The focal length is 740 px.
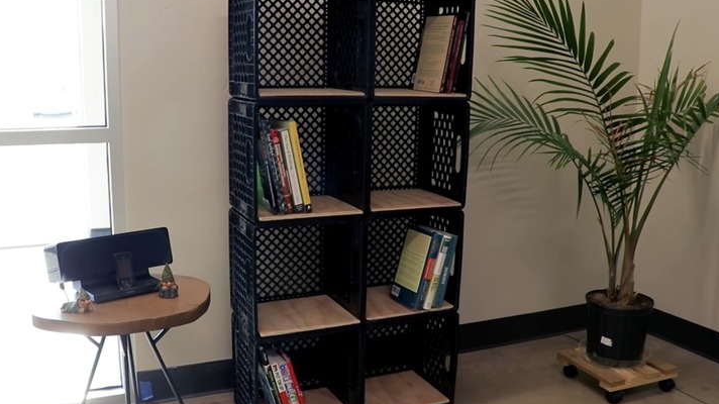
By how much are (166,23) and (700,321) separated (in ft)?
8.46

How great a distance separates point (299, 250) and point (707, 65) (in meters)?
1.93

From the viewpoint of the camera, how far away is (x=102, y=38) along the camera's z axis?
2.55m

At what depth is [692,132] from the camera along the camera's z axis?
2.79m

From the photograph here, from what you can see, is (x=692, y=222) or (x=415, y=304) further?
(x=692, y=222)

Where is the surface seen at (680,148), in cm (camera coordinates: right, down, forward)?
(122, -20, 280)

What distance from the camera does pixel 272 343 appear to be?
2.56 m

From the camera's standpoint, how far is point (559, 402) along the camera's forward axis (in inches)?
113

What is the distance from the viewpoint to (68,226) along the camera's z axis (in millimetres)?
2652

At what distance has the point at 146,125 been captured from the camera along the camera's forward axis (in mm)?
2599

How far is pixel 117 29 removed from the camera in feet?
8.22

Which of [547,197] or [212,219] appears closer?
[212,219]

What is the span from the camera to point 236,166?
2563 mm

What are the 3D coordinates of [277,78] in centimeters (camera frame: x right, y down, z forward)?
(-30, -46, 272)

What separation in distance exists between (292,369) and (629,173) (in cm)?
147

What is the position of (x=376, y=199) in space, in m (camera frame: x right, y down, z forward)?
(0.06, -0.01, 2.69)

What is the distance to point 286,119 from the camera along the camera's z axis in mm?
2741

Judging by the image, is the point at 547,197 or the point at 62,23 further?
the point at 547,197

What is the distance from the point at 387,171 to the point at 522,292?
3.18 feet

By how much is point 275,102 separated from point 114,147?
0.65 meters

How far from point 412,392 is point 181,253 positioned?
103 centimetres
